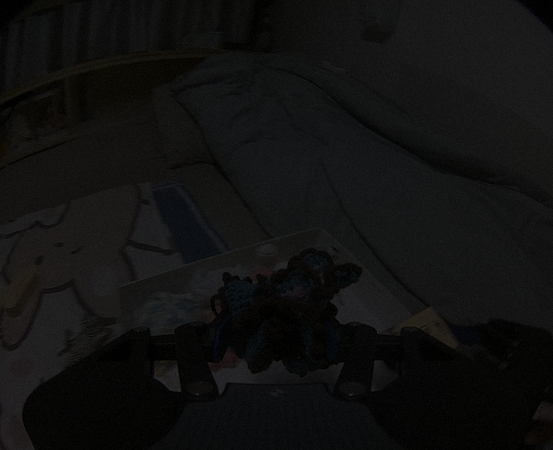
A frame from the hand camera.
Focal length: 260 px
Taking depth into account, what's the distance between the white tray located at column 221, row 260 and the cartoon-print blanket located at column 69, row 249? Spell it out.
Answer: Thirty centimetres
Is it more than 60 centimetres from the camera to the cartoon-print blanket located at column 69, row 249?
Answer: No
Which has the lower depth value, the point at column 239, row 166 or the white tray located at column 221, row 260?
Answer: The white tray located at column 221, row 260
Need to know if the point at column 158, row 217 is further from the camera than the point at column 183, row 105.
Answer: No
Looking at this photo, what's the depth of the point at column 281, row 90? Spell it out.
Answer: Sixty-two centimetres
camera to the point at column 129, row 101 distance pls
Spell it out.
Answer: Ninety-two centimetres
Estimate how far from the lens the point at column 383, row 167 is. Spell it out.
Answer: Forty-one centimetres
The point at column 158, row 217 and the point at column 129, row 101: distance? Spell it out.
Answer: Ninety-five centimetres
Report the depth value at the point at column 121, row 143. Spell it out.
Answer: Seventy-one centimetres
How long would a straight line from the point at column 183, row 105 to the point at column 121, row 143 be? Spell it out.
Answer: Twenty-eight centimetres
